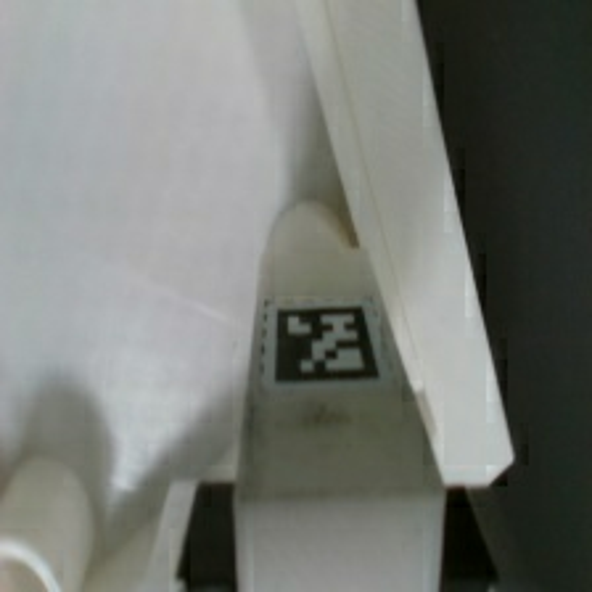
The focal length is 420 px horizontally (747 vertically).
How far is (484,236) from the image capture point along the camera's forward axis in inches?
5.96

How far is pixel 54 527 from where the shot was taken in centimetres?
14.7

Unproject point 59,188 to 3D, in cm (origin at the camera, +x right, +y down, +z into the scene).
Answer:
(-8.1, -1.9, 14.1)

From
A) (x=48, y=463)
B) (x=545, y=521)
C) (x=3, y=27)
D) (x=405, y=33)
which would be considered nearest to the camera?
(x=405, y=33)

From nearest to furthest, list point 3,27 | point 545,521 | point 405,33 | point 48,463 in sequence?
point 405,33
point 3,27
point 48,463
point 545,521

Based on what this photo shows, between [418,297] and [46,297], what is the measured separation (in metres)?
0.128

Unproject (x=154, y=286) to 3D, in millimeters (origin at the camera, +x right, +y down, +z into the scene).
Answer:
(-52, -1, 149)

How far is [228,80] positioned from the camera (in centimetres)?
13.6

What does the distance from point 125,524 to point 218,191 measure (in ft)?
0.284

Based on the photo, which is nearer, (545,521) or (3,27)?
(3,27)

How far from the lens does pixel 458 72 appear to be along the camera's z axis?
5.48 inches

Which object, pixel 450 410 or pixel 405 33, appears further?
pixel 450 410

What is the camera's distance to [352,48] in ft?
0.363

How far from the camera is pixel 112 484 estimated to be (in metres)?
0.165

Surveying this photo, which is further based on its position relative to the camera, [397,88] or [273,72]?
[273,72]

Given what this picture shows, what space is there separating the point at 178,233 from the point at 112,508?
0.071m

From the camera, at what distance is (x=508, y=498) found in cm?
17.6

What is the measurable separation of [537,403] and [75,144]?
7.04 inches

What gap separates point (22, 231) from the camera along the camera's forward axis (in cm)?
14.4

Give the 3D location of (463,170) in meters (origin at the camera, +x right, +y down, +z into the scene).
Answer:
(0.057, -0.024, 0.146)

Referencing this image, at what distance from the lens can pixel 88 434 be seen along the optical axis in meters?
0.160

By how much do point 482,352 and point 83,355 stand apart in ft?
0.454
